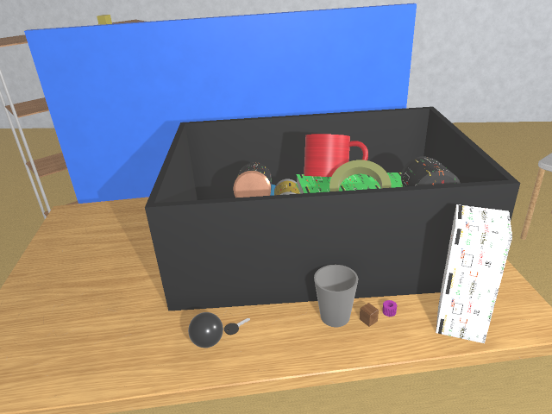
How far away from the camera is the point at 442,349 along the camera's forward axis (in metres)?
0.707

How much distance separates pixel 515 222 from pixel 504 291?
205.0cm

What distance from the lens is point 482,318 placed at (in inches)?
27.18

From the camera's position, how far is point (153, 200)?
72.2 cm

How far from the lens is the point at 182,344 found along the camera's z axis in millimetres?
743

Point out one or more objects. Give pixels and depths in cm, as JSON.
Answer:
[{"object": "block", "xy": [368, 314], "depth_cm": 74.5}, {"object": "key", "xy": [234, 327], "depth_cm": 76.7}, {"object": "can", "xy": [253, 181], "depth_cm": 86.7}, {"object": "mug", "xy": [328, 153], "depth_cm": 82.6}]

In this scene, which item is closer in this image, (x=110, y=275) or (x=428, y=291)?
(x=428, y=291)

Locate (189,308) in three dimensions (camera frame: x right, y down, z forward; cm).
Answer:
(-15.8, 18.5, 81.3)

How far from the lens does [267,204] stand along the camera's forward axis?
711 millimetres

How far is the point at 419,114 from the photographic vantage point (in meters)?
1.052

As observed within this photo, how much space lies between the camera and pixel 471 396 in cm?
163.6

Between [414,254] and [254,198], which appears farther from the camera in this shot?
[414,254]

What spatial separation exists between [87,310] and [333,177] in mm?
516

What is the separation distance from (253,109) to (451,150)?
0.600 m

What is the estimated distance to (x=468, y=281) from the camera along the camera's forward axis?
0.667m

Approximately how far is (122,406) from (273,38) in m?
0.968

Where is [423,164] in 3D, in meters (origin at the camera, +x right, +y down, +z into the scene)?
(0.260, -0.076, 0.787)
